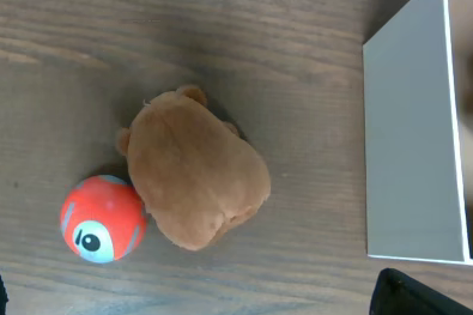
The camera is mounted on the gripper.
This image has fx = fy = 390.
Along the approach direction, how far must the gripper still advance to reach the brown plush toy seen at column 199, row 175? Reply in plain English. That'd be 128 mm.
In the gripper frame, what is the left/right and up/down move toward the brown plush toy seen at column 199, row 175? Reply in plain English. Shift 10 mm right and 41 mm down.
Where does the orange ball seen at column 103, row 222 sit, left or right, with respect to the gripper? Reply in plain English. My answer: left.
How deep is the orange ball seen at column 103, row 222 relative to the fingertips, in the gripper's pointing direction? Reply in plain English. That'd be 130 mm.
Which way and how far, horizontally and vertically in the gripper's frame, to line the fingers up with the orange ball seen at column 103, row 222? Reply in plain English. Go 49 mm left and 76 mm down.
